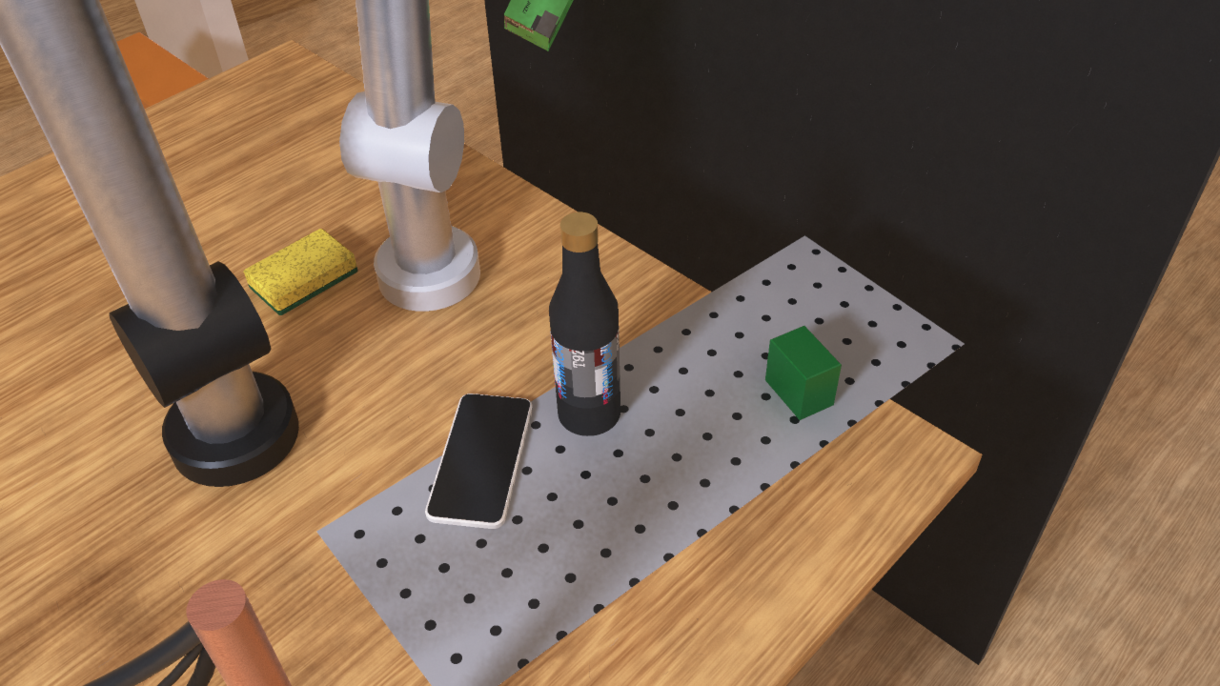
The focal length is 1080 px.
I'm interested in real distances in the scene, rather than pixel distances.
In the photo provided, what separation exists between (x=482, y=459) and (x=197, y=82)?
1565 mm

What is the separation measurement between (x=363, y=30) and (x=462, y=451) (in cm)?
38.5

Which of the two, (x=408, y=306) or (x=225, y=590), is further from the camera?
(x=408, y=306)

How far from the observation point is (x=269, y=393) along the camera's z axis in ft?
3.302

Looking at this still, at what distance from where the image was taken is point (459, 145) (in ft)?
3.461

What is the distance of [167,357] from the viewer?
864 millimetres

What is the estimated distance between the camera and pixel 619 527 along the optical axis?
0.936 metres

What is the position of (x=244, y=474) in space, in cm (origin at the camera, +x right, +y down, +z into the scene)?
(-32.7, 11.7, 96.7)

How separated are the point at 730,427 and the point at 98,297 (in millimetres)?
687

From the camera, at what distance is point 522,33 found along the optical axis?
4.540ft

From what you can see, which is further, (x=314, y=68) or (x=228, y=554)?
(x=314, y=68)

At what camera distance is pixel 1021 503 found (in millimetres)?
1515

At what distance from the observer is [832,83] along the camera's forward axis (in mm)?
1344

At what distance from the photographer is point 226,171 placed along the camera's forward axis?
130.5 cm

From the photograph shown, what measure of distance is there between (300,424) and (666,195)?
83.9 cm

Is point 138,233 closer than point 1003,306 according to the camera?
Yes

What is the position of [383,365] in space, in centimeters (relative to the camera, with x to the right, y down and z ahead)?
(-22.6, 2.2, 107.7)
